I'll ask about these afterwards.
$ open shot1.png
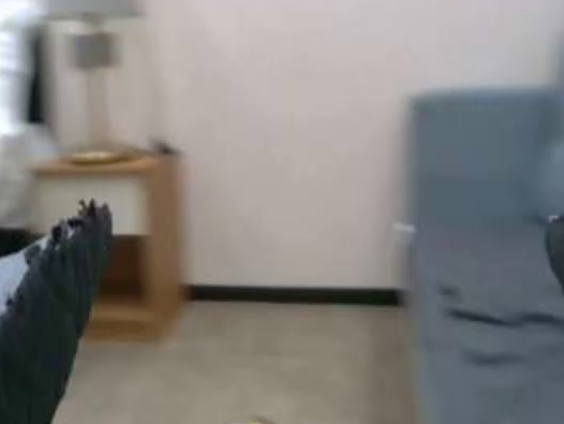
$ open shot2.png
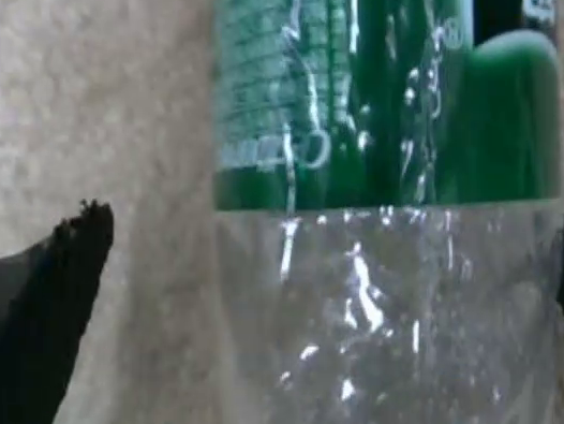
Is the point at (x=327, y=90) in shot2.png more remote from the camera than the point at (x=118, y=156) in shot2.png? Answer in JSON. {"result": false}
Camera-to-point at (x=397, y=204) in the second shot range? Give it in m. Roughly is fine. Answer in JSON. {"result_m": 0.1}
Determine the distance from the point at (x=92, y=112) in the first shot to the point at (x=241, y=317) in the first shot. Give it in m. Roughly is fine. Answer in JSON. {"result_m": 0.8}
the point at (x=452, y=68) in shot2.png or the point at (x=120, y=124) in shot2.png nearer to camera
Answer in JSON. {"result": "point at (x=452, y=68) in shot2.png"}
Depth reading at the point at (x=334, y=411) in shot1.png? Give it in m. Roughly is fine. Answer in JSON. {"result_m": 1.3}
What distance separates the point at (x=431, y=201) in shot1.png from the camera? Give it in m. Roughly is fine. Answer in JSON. {"result_m": 1.7}
